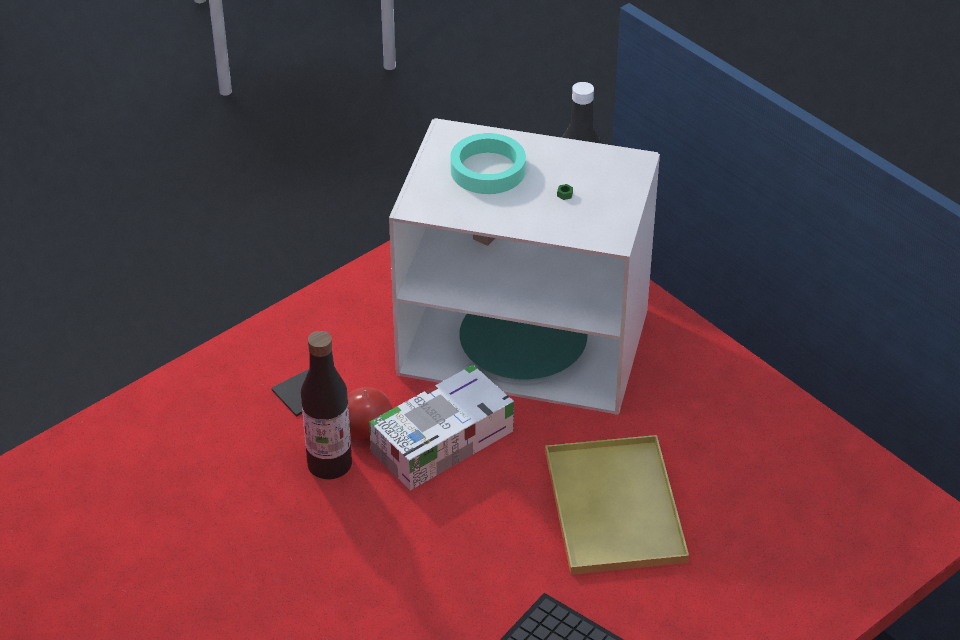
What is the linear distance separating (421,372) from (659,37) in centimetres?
68.1

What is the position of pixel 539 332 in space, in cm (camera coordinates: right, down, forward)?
(8.5, 1.8, 275.6)

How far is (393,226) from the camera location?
2517 mm

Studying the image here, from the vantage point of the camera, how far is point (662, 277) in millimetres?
3268

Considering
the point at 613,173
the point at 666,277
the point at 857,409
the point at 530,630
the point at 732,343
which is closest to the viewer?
the point at 530,630

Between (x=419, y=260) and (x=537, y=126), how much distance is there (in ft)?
5.386

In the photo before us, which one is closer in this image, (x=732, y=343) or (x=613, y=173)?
(x=613, y=173)

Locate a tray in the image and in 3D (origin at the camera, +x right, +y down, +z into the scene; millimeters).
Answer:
[615, 505], at (178, 244, 2526)

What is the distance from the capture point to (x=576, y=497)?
253.6 cm

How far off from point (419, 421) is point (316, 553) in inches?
8.95

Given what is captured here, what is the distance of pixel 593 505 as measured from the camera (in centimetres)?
252.6

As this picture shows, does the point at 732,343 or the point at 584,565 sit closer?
the point at 584,565

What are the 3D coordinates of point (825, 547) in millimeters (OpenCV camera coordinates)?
(445, 293, 2477)

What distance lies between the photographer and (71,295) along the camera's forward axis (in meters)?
3.852

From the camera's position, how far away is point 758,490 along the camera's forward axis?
8.362ft

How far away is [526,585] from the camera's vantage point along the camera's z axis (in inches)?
95.78

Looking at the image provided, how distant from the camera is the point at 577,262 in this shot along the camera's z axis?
2.658 m

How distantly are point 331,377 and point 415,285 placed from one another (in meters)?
0.229
